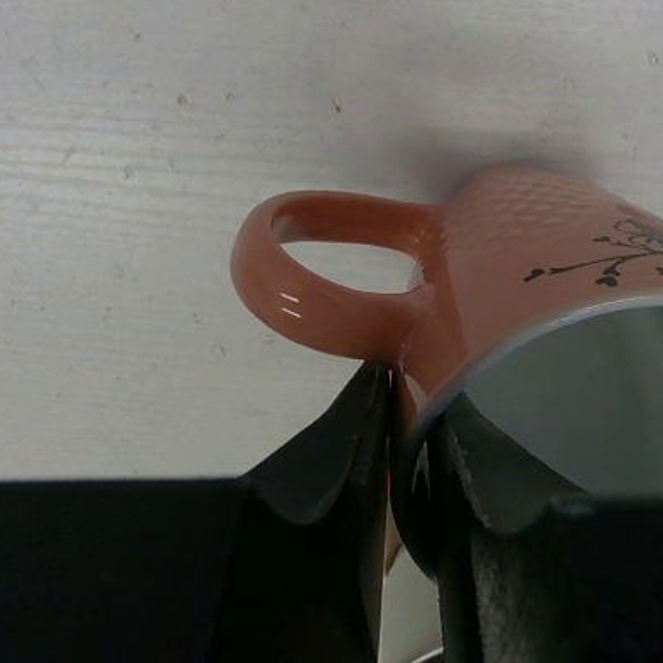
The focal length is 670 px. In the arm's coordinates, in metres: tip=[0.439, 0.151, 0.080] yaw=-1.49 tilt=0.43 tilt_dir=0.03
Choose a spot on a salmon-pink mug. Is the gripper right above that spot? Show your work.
Salmon-pink mug: pixel (592, 333)
Spot straight below the gripper: (403, 348)
Error right in the image: about 0.049 m
Error up in the image: about -0.008 m (measured in the arm's xy plane; from this camera angle, the point appears above the landing spot)
Image right, in the arm's axes = (cos(yaw), sin(yaw)) = (cos(-1.49), sin(-1.49)) = (0.081, -0.997)
Image up, in the arm's axes = (-sin(yaw), cos(yaw)) = (0.997, 0.081)
Move = error right * image right + error up * image up = 0.049 * (0.081, -0.997) + (-0.008) * (0.997, 0.081) = (-0.004, -0.050) m
Goal = tip + move = (0.439, 0.151) + (-0.004, -0.050) = (0.435, 0.101) m
Distance to move = sqrt((-0.004)^2 + (-0.050)^2) = 0.050 m
Lined up (within 0.02 m)? 0.050 >= 0.02, so no
